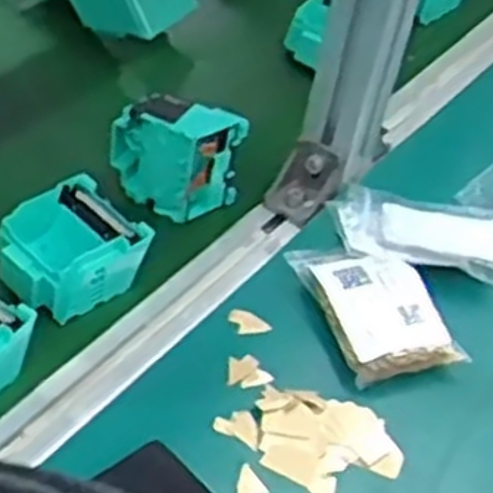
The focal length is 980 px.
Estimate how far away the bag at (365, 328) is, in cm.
61.3
